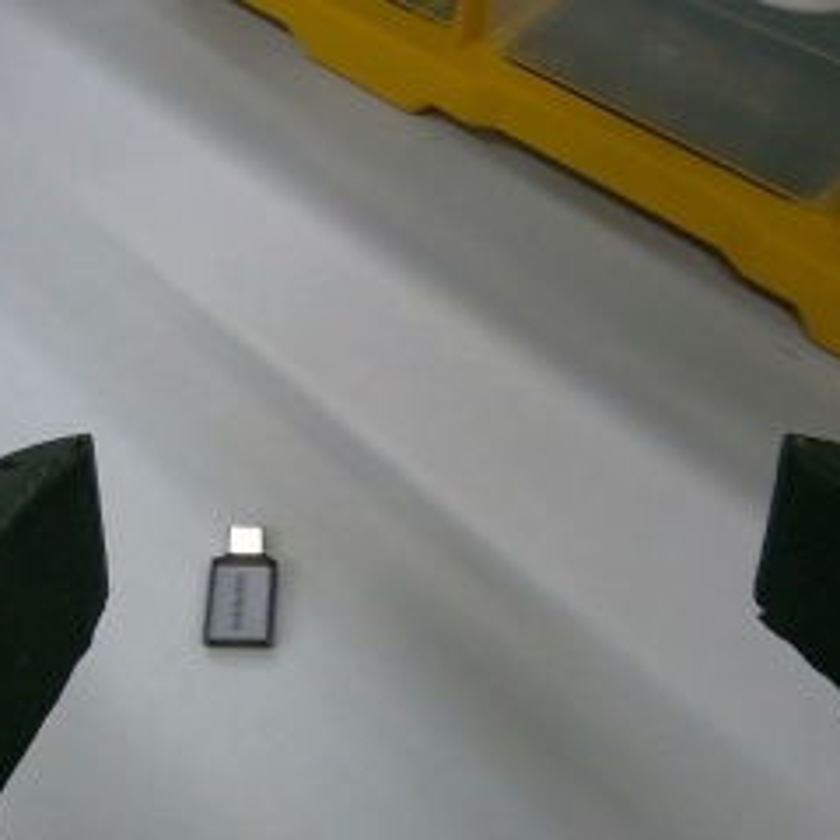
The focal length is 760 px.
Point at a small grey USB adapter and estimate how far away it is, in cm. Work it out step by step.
Location: (243, 572)
Endpoints: (236, 645), (250, 526)
Size in pixels = sqrt((250 - 236)**2 + (645 - 526)**2) = 120 px
True size ~ 2.6 cm
Distance = focal length * true size / size in pixels = 760 * 2.6 / 120 = 16.5 cm
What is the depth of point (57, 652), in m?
0.08
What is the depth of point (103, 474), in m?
0.18
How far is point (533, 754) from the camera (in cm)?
14.7
